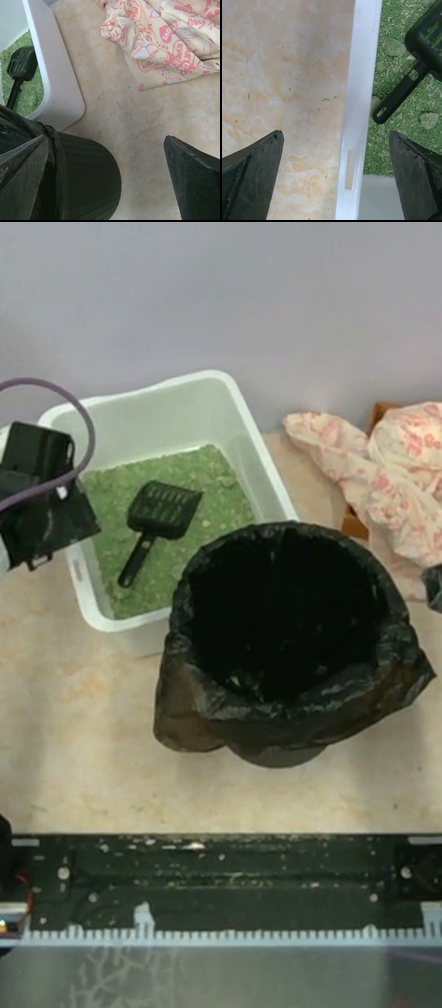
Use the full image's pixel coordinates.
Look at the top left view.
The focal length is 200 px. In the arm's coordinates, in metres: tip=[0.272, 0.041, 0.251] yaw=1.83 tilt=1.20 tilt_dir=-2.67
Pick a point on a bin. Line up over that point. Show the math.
Bin: at (74, 173)
Where the gripper would land: (174, 155)
Error right in the image ≈ -0.096 m
Error up in the image ≈ -0.028 m
Image right, in the arm's axes = (cos(yaw), sin(yaw)) = (cos(1.83), sin(1.83)) = (-0.256, 0.967)
Image up, in the arm's axes = (-sin(yaw), cos(yaw)) = (-0.967, -0.256)
Move = error right × image right + error up × image up = -0.096 × (-0.256, 0.967) + (-0.028) × (-0.967, -0.256) = (0.052, -0.086) m
New position = tip + move = (0.272, 0.041) + (0.052, -0.086) = (0.324, -0.045) m
Distance to move = √(0.052² + (-0.086)²) = 0.100 m
Lined up before the move (within 0.02 m)? 0.100 ≥ 0.02, so no
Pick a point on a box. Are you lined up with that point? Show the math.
Box: at (55, 68)
Where the gripper would land: (174, 155)
Error right in the image ≈ -0.189 m
Error up in the image ≈ 0.166 m
Image right, in the arm's axes = (cos(yaw), sin(yaw)) = (cos(1.83), sin(1.83)) = (-0.256, 0.967)
Image up, in the arm's axes = (-sin(yaw), cos(yaw)) = (-0.967, -0.256)
Move = error right × image right + error up × image up = -0.189 × (-0.256, 0.967) + 0.166 × (-0.967, -0.256) = (-0.112, -0.225) m
New position = tip + move = (0.272, 0.041) + (-0.112, -0.225) = (0.160, -0.184) m
Distance to move = √((-0.112)² + (-0.225)²) = 0.251 m
Lined up (within 0.02 m)? 0.251 ≥ 0.02, so no
